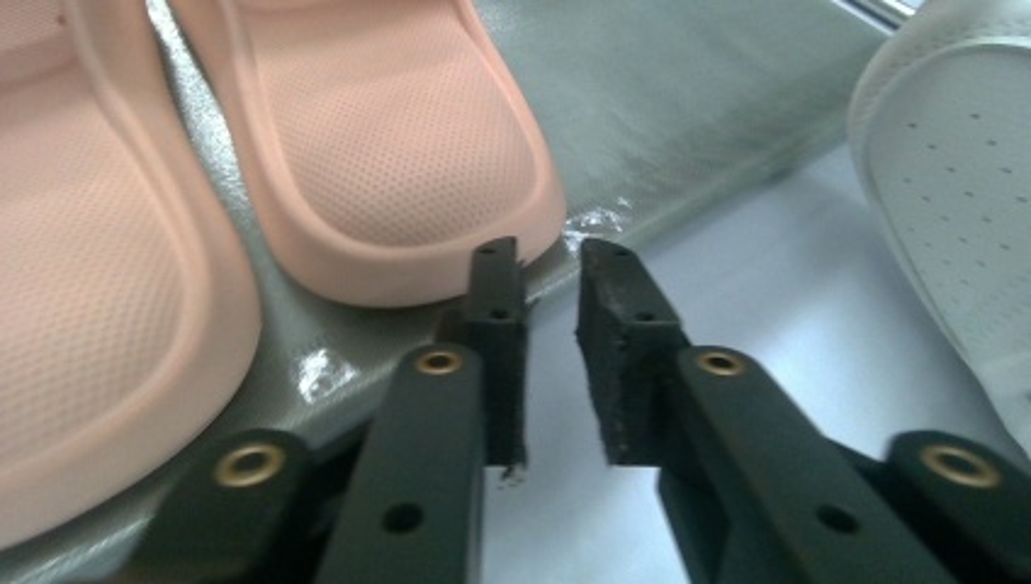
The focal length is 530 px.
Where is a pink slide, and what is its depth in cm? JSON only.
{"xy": [395, 159], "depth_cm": 14.2}
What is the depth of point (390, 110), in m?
0.153
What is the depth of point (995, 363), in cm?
12.3
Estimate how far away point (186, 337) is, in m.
0.112
